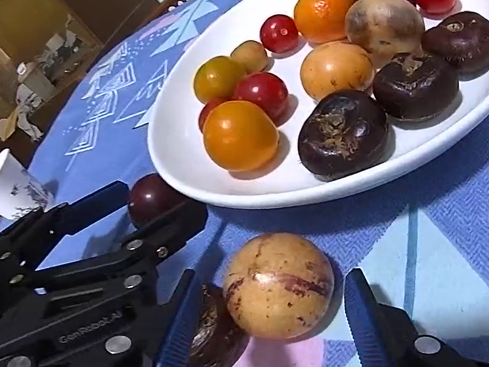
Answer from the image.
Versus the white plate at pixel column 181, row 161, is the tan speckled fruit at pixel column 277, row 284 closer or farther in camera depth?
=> closer
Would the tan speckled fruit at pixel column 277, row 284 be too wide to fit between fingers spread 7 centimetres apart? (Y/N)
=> N
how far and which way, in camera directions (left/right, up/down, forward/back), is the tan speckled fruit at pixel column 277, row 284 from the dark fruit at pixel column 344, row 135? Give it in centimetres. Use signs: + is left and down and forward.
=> +2.8, +5.7, -2.4
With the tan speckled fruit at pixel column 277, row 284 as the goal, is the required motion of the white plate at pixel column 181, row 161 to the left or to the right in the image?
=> right
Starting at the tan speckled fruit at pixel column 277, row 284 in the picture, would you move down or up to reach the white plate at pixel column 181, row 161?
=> up
